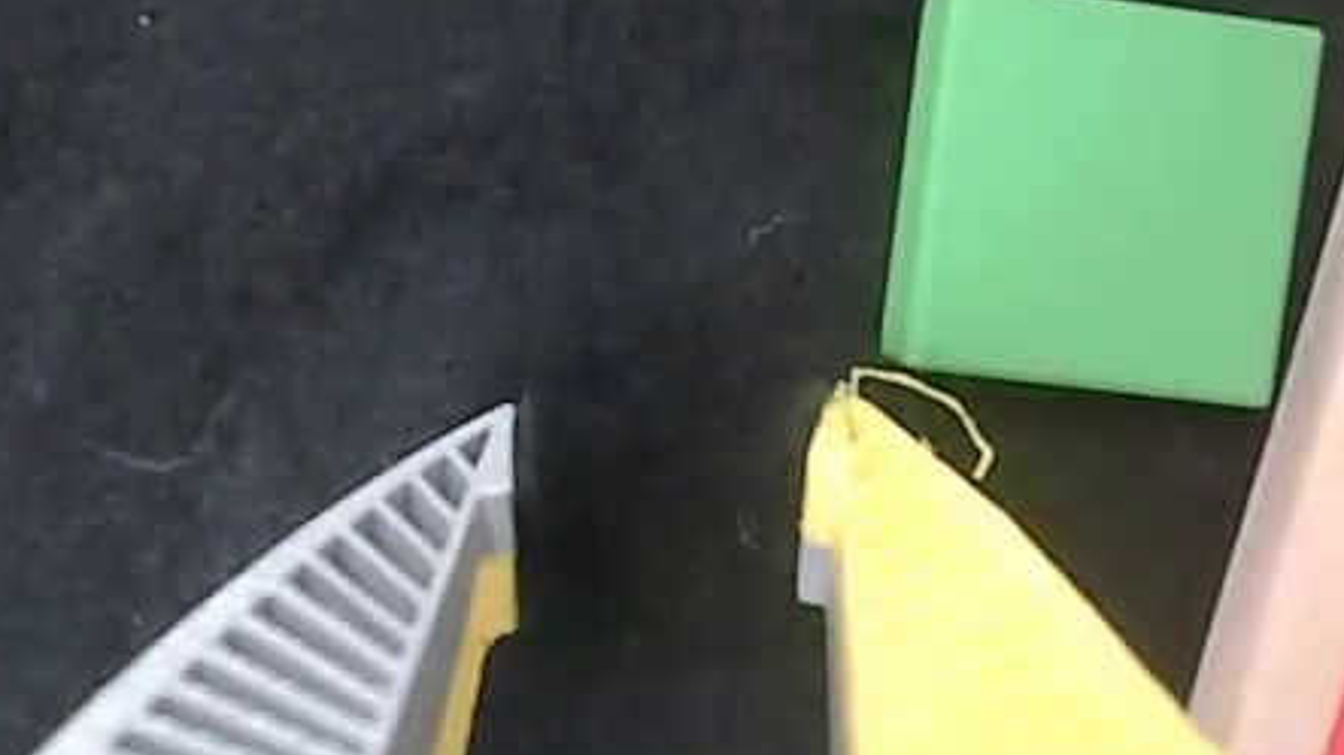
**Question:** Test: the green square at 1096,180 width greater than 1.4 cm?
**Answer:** Yes.

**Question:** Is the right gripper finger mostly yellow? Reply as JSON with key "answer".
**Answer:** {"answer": "yes"}

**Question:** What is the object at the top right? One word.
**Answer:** Block

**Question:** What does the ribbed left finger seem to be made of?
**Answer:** Grey molded or printed plastic

